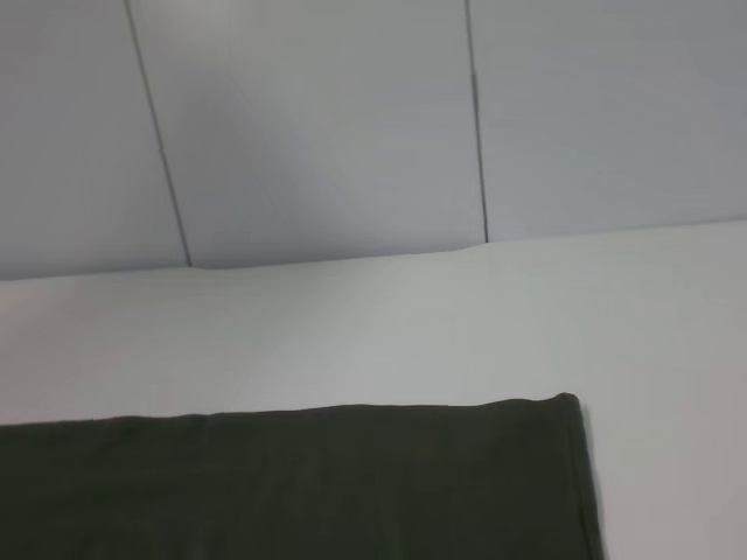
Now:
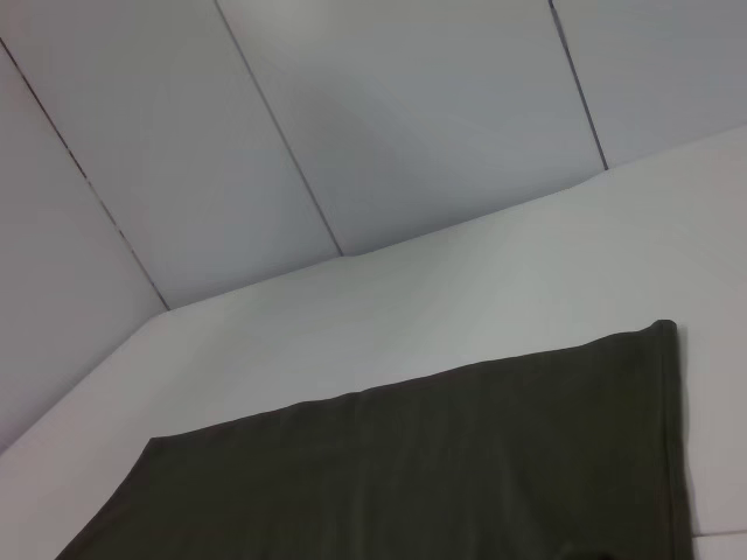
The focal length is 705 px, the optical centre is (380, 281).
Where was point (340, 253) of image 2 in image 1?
[189, 264]
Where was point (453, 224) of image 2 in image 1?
[325, 261]
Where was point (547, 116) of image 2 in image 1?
[447, 174]
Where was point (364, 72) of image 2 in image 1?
[271, 77]
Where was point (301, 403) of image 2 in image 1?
[126, 417]
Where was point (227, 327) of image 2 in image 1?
[35, 315]
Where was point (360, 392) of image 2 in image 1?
[207, 415]
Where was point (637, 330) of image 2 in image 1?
[538, 400]
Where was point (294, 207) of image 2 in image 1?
[151, 200]
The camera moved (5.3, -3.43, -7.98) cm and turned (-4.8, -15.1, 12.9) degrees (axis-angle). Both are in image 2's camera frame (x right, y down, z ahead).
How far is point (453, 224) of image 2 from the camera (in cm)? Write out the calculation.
Match in image 1: (325, 261)
Lens distortion: small
Corrected for the turn = (325, 261) rotated by (4.8, 15.1, -12.9) degrees = (501, 193)
Parallax in x = 501 - 453 = 48 px
Pixels from centre = 501 - 380 = 121 px
Depth = (focal length * move right - pixels from centre * move ahead) / parallax = (705 * 5.3 - 121 * (-7.98)) / 48 = (3736.5 - (-965.58)) / 48 = 4702.08 / 48 = 98.0 cm
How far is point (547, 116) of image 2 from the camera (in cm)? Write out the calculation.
Match in image 1: (447, 174)
Lens distortion: small
Corrected for the turn = (447, 174) rotated by (4.8, 15.1, -12.9) degrees = (610, 69)
Parallax in x = 610 - 547 = 63 px
Pixels from centre = 610 - 380 = 230 px
Depth = (focal length * move right - pixels from centre * move ahead) / parallax = (705 * 5.3 - 230 * (-7.98)) / 63 = (3736.5 - (-1835.4)) / 63 = 5571.9 / 63 = 88.4 cm
